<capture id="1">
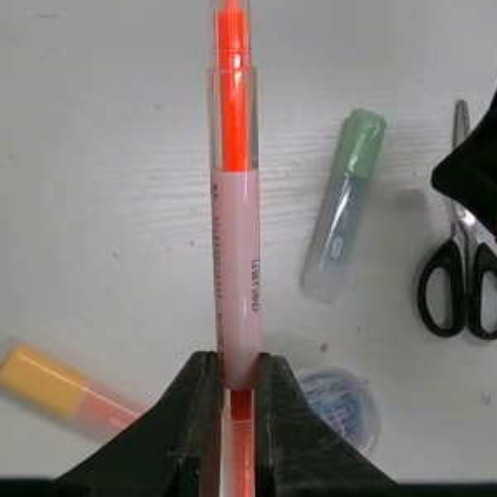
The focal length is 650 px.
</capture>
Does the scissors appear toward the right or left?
right
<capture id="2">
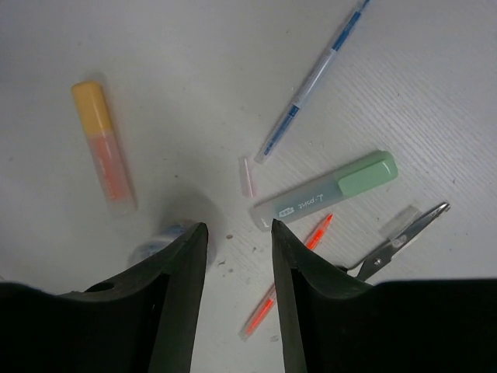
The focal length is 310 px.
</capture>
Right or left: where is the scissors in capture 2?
right
